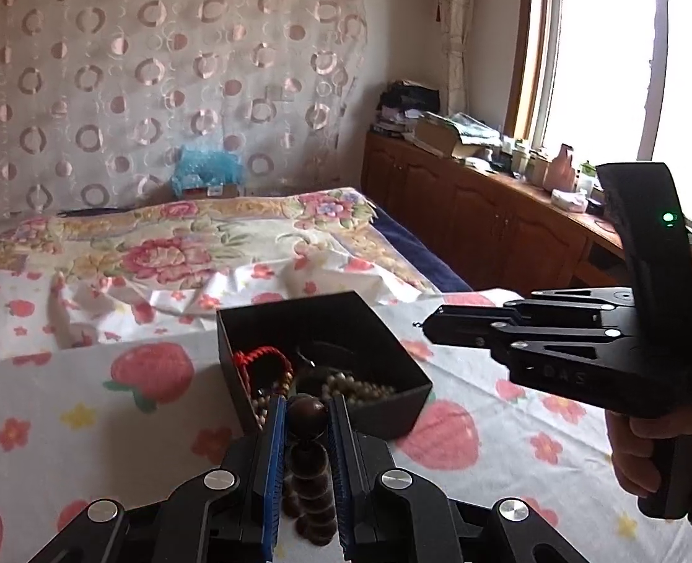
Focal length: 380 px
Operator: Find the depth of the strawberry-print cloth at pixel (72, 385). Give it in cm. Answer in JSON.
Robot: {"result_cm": 25.7}
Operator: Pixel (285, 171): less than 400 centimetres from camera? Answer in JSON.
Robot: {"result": true}
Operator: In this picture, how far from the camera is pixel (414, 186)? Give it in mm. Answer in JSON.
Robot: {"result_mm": 1998}
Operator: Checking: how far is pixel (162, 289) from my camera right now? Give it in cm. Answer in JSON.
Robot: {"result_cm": 86.0}
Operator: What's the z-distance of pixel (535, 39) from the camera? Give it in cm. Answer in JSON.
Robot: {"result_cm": 156.8}
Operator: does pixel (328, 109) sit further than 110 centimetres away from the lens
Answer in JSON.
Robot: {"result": true}
